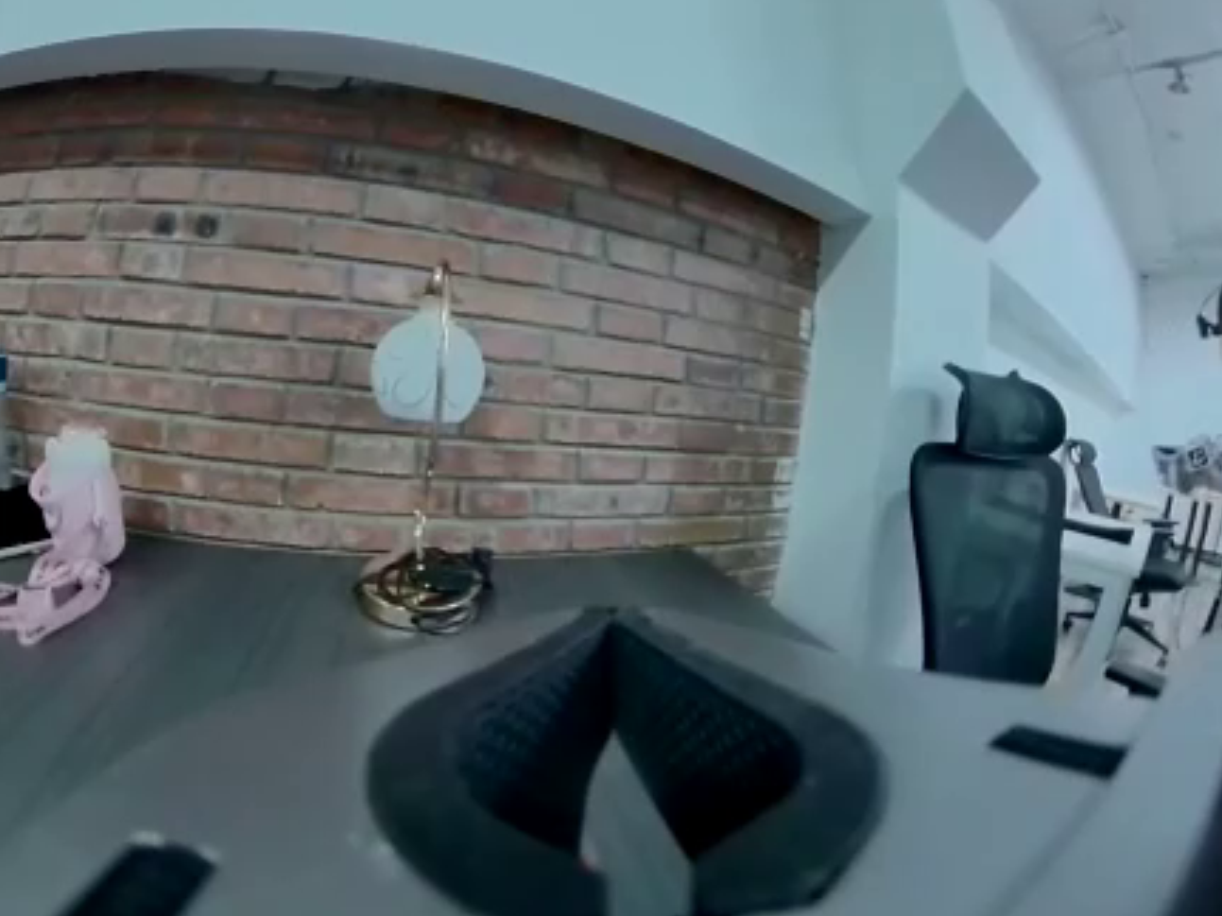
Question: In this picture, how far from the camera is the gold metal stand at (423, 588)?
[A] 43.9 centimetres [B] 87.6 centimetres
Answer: A

